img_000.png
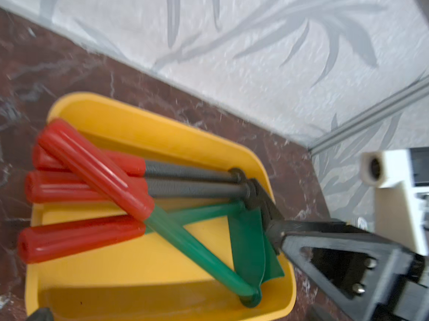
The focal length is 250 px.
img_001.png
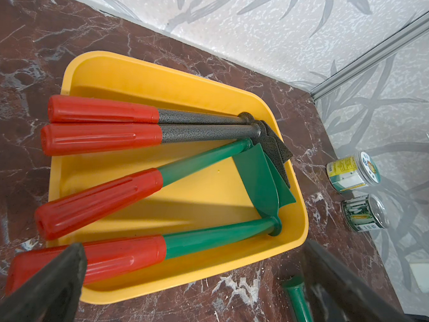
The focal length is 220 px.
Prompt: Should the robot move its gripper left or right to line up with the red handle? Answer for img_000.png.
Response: left

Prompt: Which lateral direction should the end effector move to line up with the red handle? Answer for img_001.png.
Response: left

